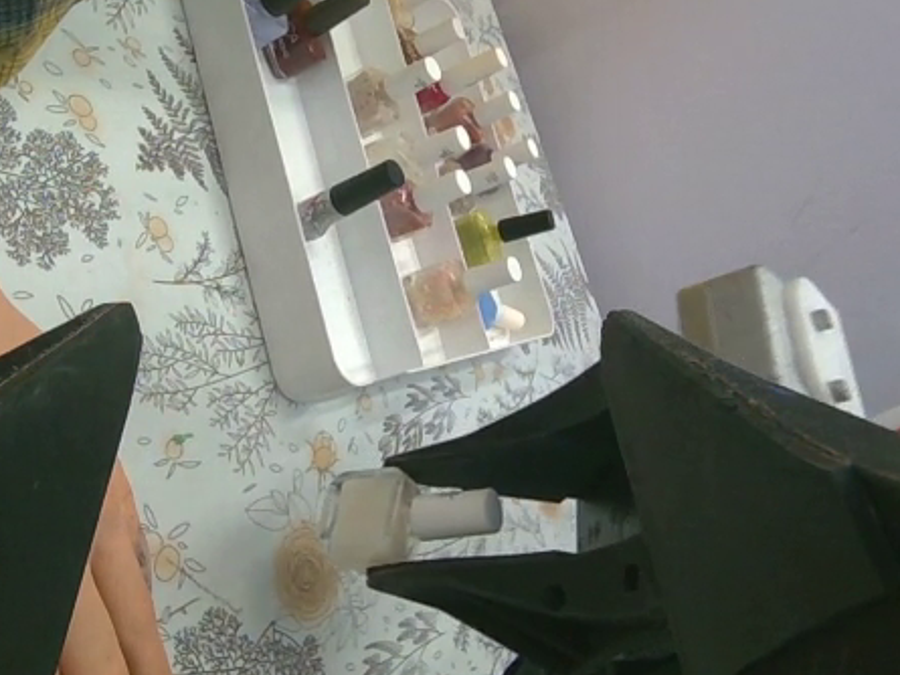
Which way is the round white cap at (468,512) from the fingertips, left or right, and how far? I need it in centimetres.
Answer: 3 centimetres to the right.
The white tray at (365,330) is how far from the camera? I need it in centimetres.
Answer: 43 centimetres.
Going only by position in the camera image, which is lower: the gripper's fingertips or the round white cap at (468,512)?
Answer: The round white cap at (468,512).
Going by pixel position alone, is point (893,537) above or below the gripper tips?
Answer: Below.
